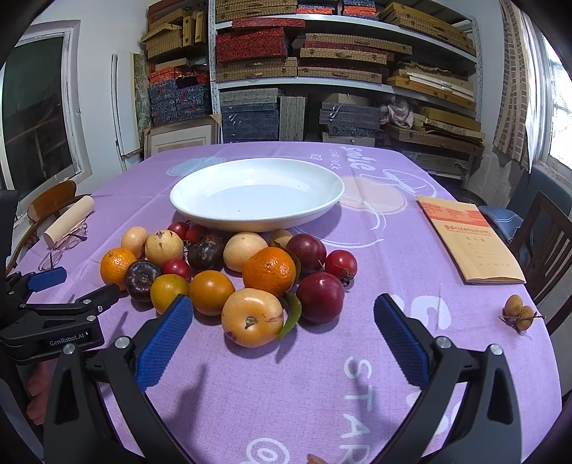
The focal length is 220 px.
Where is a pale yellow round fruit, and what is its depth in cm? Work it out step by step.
Pixel: (243, 245)
Endpoints: (225, 265), (257, 234)
Size in the image = sqrt((257 - 225)^2 + (265 - 234)^2) = 45 px
Real size: about 4.4 cm
Distance = focal length * real size / size in the image = 220 * 4.4 / 45 = 21.5 cm
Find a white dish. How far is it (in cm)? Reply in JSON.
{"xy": [259, 193], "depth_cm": 34.9}
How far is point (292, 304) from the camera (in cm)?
15.9
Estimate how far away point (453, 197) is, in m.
0.377
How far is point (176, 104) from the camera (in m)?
1.330
